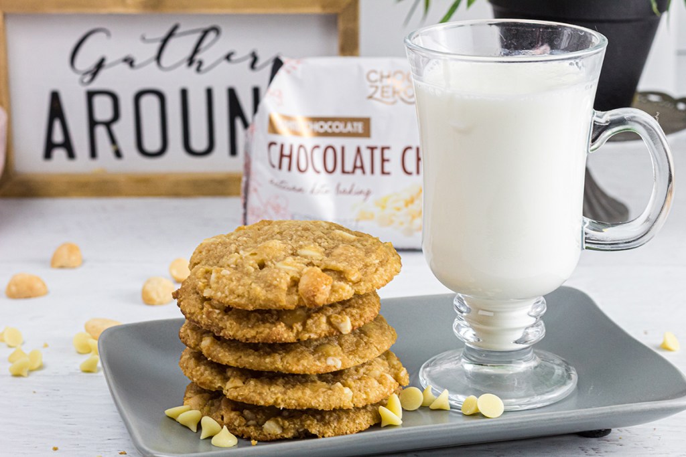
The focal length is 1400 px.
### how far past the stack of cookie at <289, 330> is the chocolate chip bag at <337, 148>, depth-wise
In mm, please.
234 millimeters

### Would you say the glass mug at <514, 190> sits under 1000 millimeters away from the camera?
yes

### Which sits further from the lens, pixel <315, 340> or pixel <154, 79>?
pixel <154, 79>

